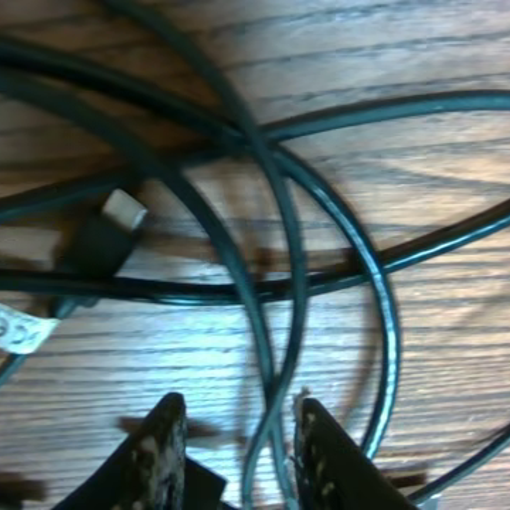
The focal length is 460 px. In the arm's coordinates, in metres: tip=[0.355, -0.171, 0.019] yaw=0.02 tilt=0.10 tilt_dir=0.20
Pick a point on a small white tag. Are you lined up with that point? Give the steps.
Small white tag: pixel (2, 326)
Going straight down, the gripper lands at: (232, 342)
Error right in the image ≈ -0.051 m
Error up in the image ≈ 0.015 m
Image right, in the arm's axes = (cos(yaw), sin(yaw)) = (cos(0.02), sin(0.02)) = (1.000, 0.020)
Image up, in the arm's axes = (-sin(yaw), cos(yaw)) = (-0.020, 1.000)
Move = error right · image right + error up · image up = -0.051 · (1.000, 0.020) + 0.015 · (-0.020, 1.000) = (-0.051, 0.014) m
New position = tip + move = (0.355, -0.171) + (-0.051, 0.014) = (0.304, -0.157) m
Length of the move = √((-0.051)² + 0.014²) = 0.053 m
Lined up (within 0.02 m)? 0.053 ≥ 0.02, so no
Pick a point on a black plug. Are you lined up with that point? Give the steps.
Black plug: pixel (97, 245)
Going straight down, the gripper lands at: (232, 342)
Error right in the image ≈ -0.029 m
Error up in the image ≈ 0.031 m
Image right, in the arm's axes = (cos(yaw), sin(yaw)) = (cos(0.02), sin(0.02)) = (1.000, 0.020)
Image up, in the arm's axes = (-sin(yaw), cos(yaw)) = (-0.020, 1.000)
Move = error right · image right + error up · image up = -0.029 · (1.000, 0.020) + 0.031 · (-0.020, 1.000) = (-0.030, 0.030) m
New position = tip + move = (0.355, -0.171) + (-0.030, 0.030) = (0.325, -0.141) m
Length of the move = √((-0.030)² + 0.030²) = 0.042 m
Lined up (within 0.02 m)? 0.042 ≥ 0.02, so no
